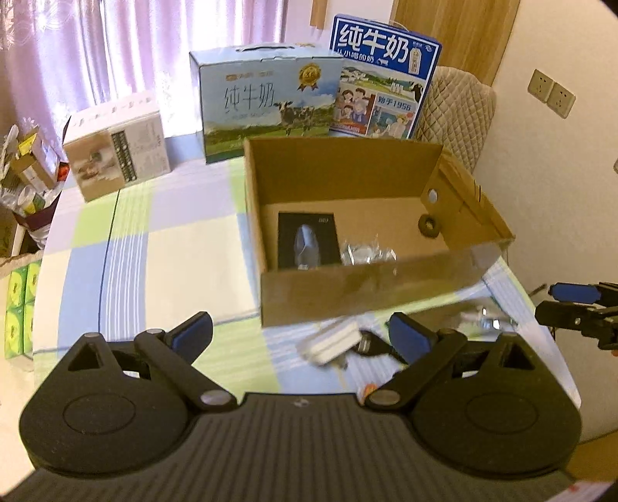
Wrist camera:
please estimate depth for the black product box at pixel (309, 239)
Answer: Maybe 37.1 cm.
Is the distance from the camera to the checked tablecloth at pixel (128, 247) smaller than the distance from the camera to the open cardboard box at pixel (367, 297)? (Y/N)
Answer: N.
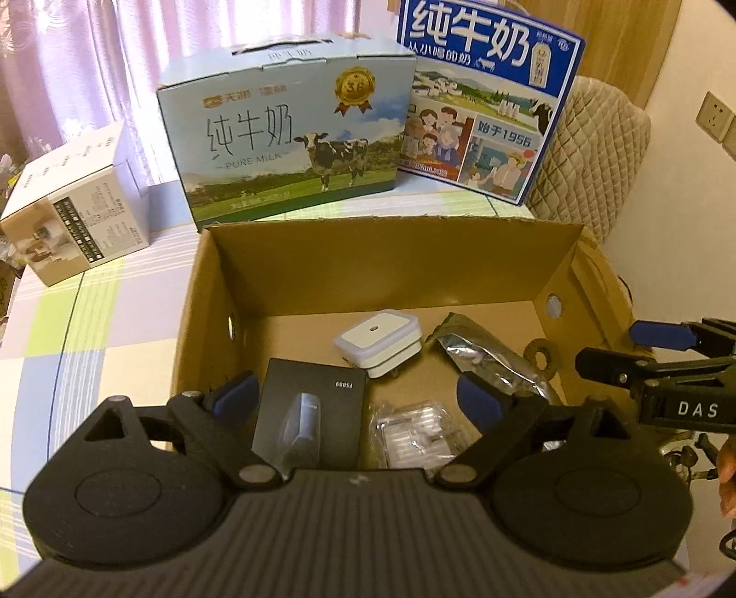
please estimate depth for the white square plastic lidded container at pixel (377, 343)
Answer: Maybe 26.4 cm.
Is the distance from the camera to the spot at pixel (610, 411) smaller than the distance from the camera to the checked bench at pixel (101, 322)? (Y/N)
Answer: Y.
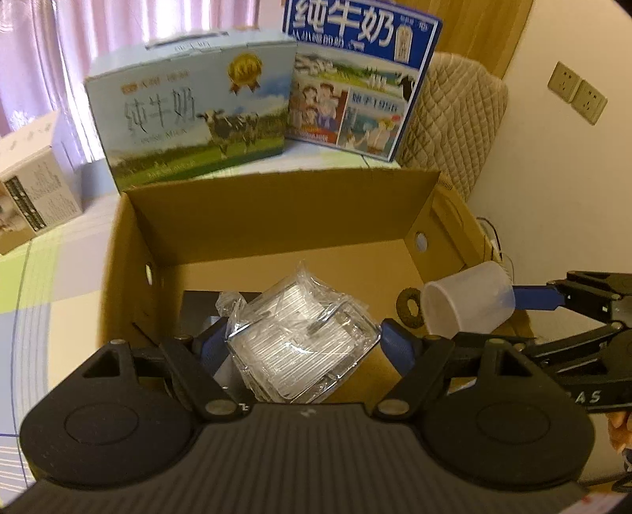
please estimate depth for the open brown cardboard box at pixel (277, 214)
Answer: Maybe 30.0 cm.
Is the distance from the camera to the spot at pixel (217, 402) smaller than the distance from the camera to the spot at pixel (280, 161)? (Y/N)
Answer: Y.
